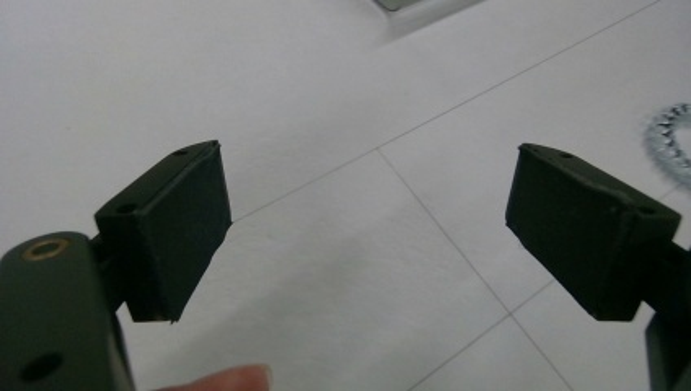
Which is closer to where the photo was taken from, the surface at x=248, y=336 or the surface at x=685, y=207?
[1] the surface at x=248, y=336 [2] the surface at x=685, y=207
[1]
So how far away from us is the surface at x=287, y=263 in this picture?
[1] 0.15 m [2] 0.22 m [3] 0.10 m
[1]
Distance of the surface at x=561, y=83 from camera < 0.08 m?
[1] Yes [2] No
[2]
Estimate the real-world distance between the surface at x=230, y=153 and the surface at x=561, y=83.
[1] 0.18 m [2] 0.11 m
[1]
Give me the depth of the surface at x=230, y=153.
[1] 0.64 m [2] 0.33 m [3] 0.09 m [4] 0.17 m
[4]
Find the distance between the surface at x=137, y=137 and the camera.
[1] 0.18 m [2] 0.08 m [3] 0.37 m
[1]
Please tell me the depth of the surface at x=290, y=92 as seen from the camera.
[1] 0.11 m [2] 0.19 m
[2]
